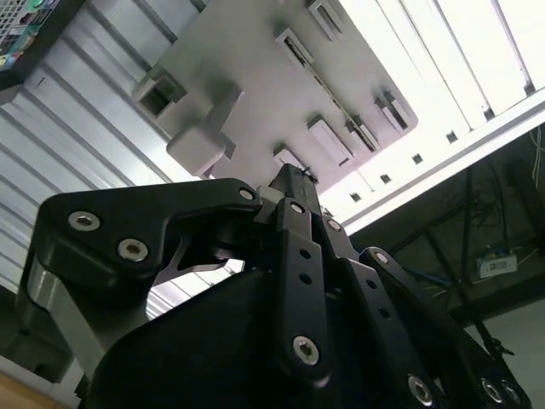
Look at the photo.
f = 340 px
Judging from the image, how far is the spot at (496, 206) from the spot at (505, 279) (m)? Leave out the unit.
0.412
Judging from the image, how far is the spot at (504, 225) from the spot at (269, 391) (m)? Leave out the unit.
1.595
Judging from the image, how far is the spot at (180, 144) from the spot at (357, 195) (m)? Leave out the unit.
0.246
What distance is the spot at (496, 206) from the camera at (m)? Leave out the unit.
1.310
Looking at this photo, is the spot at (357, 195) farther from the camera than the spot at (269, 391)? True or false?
True
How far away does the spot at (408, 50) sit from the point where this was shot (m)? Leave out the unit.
0.315
